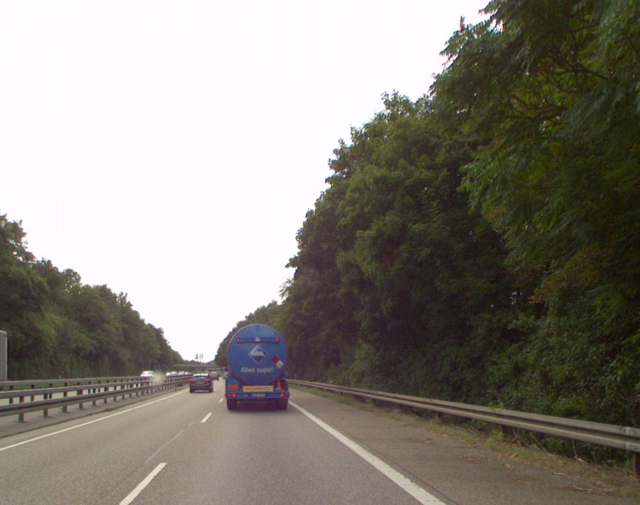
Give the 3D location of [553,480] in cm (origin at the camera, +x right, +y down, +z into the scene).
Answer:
(319, 310, 764)

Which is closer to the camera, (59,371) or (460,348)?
(460,348)

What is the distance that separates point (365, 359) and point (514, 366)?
66.0 feet

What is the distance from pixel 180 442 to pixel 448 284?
16056mm

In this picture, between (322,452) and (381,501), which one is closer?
(381,501)

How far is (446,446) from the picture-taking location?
10.9 metres

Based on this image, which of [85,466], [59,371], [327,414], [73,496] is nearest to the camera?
[73,496]

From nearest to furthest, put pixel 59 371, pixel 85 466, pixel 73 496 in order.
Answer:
pixel 73 496 → pixel 85 466 → pixel 59 371

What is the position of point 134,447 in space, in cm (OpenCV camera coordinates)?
(-381, 391, 1055)

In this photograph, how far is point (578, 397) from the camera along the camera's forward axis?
41.9ft

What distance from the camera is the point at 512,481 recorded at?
748 cm

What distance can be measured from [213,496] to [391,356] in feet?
82.5

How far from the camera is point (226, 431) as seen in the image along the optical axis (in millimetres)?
13658

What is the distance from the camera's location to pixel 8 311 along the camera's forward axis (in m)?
47.4

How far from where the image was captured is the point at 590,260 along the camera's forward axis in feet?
43.8

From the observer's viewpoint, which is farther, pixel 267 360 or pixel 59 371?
pixel 59 371

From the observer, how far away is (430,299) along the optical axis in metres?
21.5

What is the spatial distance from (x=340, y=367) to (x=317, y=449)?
117 ft

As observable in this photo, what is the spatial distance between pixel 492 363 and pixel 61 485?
15807 millimetres

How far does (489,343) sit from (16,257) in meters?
53.2

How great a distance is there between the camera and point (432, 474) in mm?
7872

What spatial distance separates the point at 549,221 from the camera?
1276cm

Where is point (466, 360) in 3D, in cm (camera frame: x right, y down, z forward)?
(517, 391, 2047)
